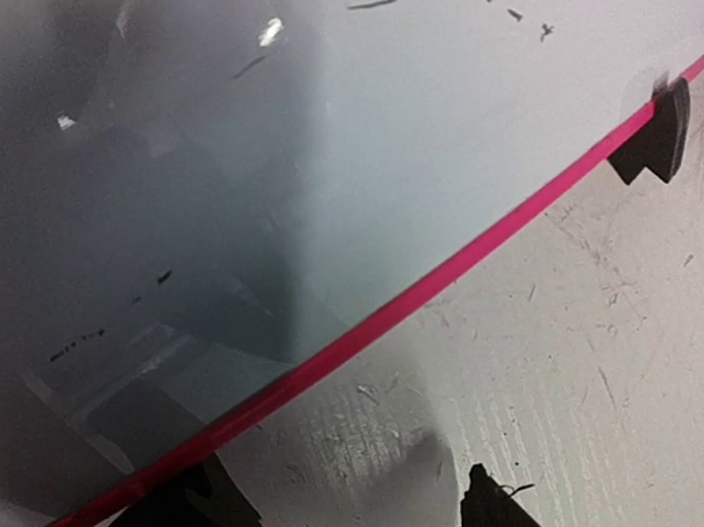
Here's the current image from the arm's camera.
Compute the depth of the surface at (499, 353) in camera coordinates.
4.5 inches.
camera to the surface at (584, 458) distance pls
4.4 inches.
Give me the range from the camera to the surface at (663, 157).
4.5 inches.
